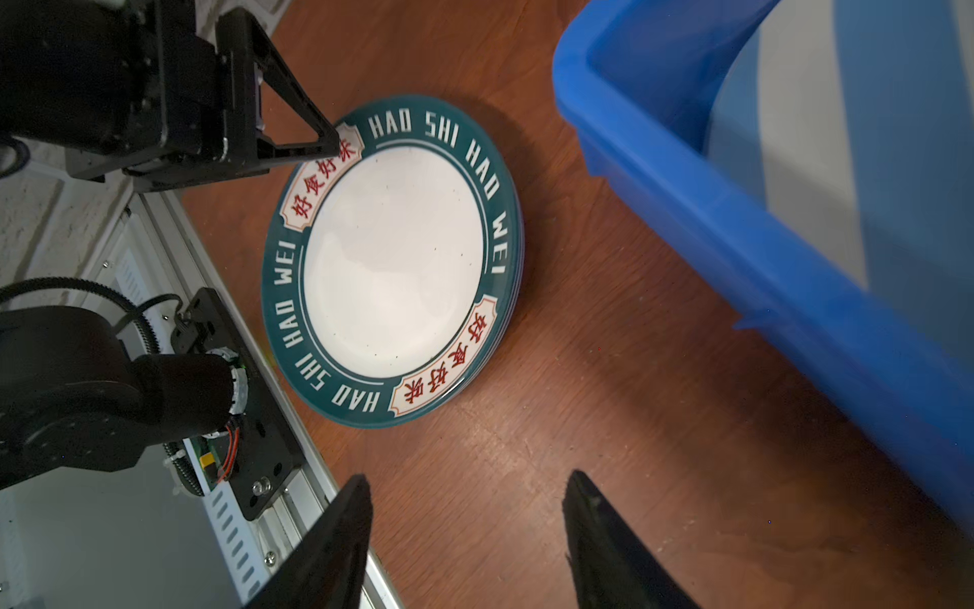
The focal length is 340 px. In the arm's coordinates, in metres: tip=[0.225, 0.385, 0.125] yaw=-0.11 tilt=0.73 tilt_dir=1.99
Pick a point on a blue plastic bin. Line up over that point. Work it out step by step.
Blue plastic bin: at (644, 56)
Spot straight below the gripper: (544, 419)
Error right in the image: about 0.058 m
Error up in the image: about 0.142 m
Image right, in the arm's axes = (cos(yaw), sin(yaw)) = (cos(-0.11), sin(-0.11)) = (0.994, -0.110)
Image up, in the arm's axes = (-sin(yaw), cos(yaw)) = (0.110, 0.994)
Move = error right * image right + error up * image up = 0.058 * (0.994, -0.110) + 0.142 * (0.110, 0.994) = (0.073, 0.135) m
Goal = tip + move = (0.225, 0.385) + (0.073, 0.135) = (0.298, 0.520) m
Length of the move = sqrt(0.073^2 + 0.135^2) = 0.153 m
Lined up to begin with (within 0.02 m)? 0.153 >= 0.02, so no
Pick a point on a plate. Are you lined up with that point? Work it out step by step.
Plate: at (390, 282)
Spot straight below the gripper: (544, 419)
Error right in the image: about -0.098 m
Error up in the image: about 0.081 m
Image right, in the arm's axes = (cos(yaw), sin(yaw)) = (cos(-0.11), sin(-0.11)) = (0.994, -0.110)
Image up, in the arm's axes = (-sin(yaw), cos(yaw)) = (0.110, 0.994)
Move = error right * image right + error up * image up = -0.098 * (0.994, -0.110) + 0.081 * (0.110, 0.994) = (-0.089, 0.091) m
Goal = tip + move = (0.225, 0.385) + (-0.089, 0.091) = (0.136, 0.476) m
Length of the move = sqrt((-0.089)^2 + 0.091^2) = 0.127 m
Lined up (within 0.02 m)? 0.127 >= 0.02, so no
